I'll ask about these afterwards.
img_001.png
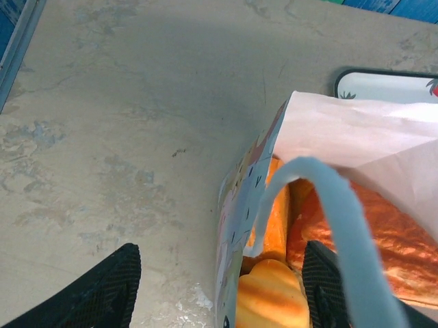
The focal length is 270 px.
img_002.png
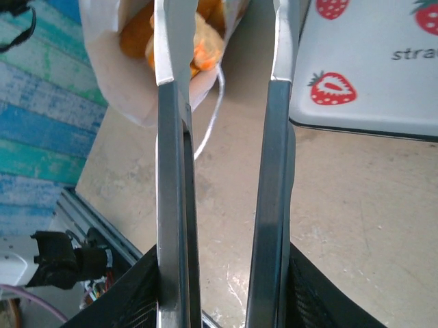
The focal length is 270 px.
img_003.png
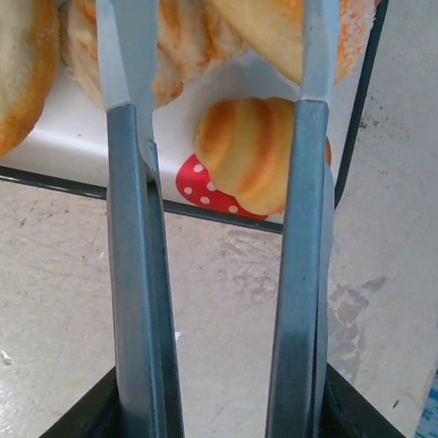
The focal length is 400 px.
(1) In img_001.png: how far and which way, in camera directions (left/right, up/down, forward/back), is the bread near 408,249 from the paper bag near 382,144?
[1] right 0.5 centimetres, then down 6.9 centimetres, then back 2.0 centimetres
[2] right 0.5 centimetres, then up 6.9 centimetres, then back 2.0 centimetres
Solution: [1] right 0.5 centimetres, then down 6.9 centimetres, then back 2.0 centimetres
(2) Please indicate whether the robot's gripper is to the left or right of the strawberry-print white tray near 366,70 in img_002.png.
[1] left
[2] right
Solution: [1] left
